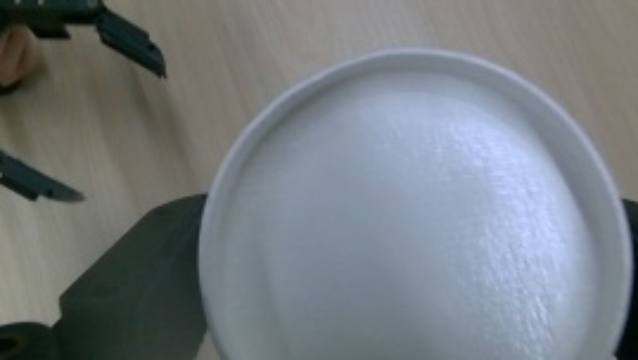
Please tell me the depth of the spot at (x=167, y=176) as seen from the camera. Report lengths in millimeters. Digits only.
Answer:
337
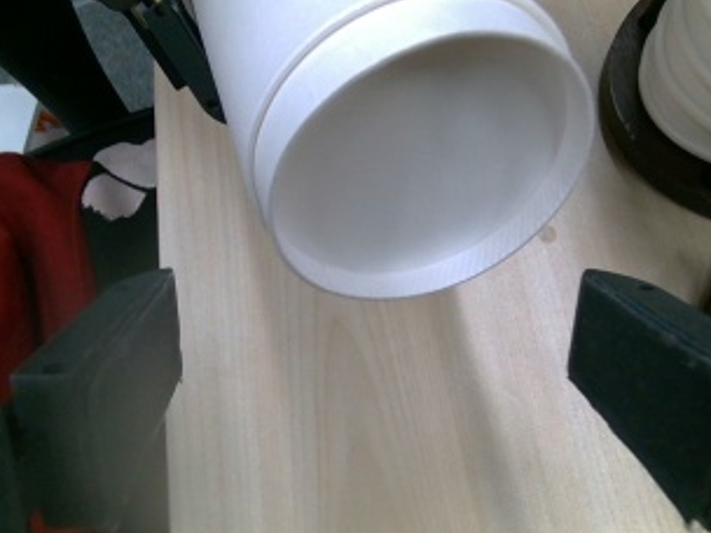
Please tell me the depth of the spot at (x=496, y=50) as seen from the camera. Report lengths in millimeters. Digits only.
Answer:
75
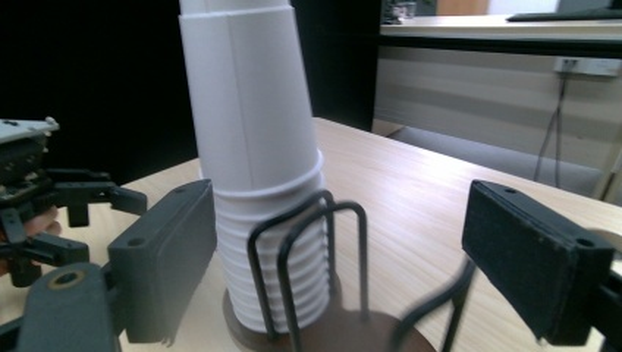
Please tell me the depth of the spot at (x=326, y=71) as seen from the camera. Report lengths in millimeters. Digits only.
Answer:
1274
